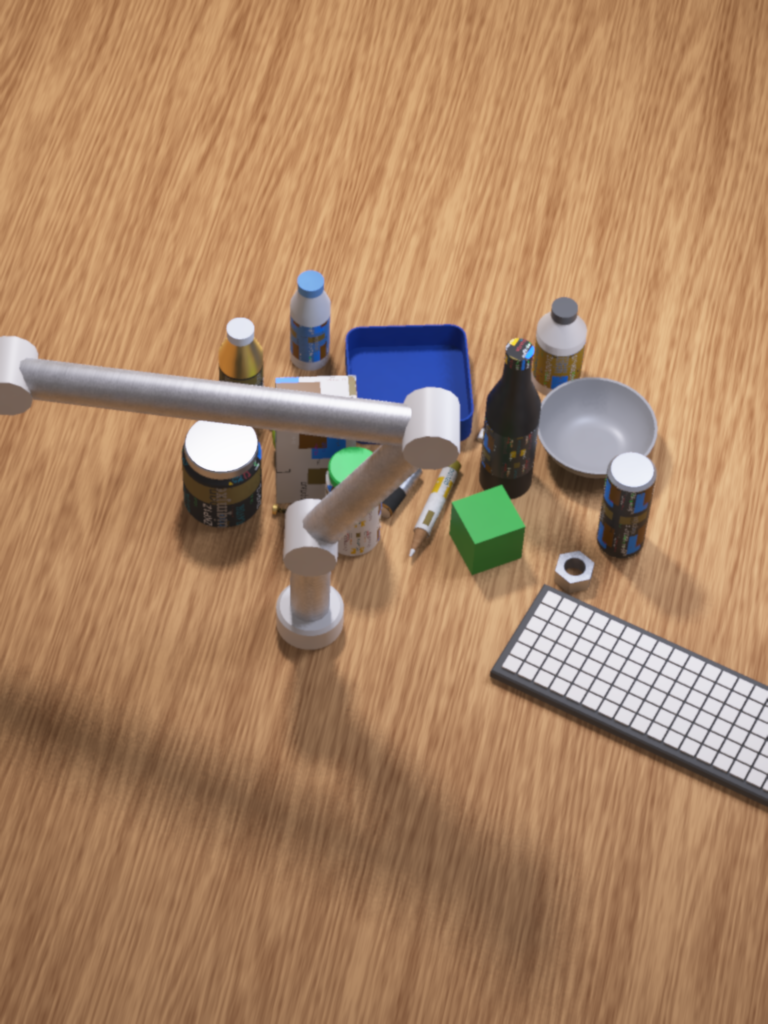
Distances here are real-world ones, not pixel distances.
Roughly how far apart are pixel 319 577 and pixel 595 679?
1.043 feet

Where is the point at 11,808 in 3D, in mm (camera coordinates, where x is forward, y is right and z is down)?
(2886, -384, 305)

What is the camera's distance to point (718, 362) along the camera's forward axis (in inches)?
128.25

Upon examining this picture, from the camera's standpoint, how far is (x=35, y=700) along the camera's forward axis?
2.962m

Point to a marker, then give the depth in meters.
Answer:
(434, 504), 3.104 meters

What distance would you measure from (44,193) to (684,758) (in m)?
1.066

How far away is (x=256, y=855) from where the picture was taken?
286.3 centimetres

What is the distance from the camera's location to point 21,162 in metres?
3.406

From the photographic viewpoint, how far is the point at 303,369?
323.2 centimetres

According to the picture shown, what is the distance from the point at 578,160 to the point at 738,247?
0.231 meters

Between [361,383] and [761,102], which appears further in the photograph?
[761,102]

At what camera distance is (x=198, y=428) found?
3.047m

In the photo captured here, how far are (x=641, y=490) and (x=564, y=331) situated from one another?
24.7cm

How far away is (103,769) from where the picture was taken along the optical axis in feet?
9.566

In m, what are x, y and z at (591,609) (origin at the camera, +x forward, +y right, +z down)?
(3.034, 0.225, 0.106)

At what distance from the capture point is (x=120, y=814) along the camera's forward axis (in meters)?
2.885

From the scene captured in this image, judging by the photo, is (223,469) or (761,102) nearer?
(223,469)
